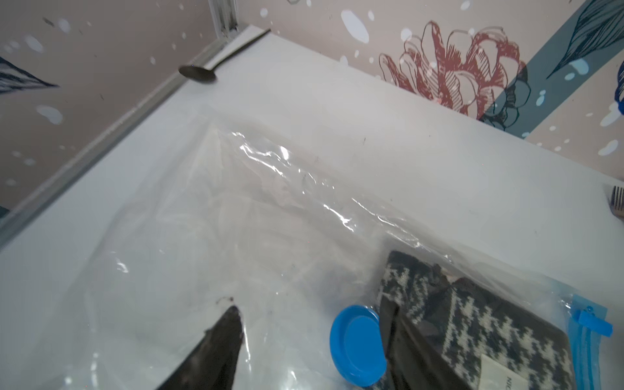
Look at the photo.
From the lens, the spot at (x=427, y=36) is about 0.368 metres away.
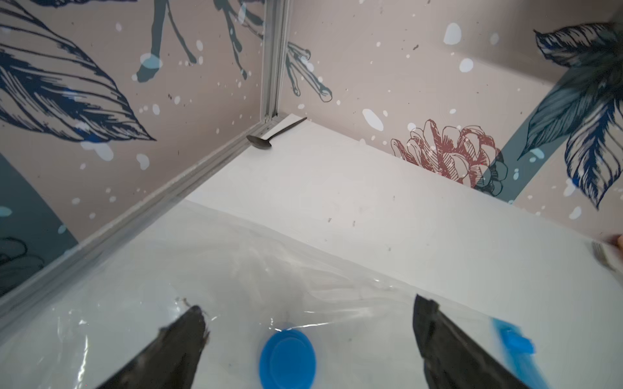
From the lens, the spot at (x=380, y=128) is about 0.540 metres away.
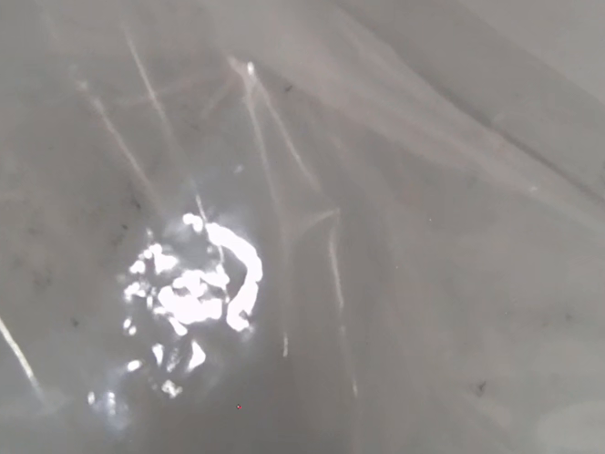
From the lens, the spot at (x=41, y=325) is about 0.099 metres away.
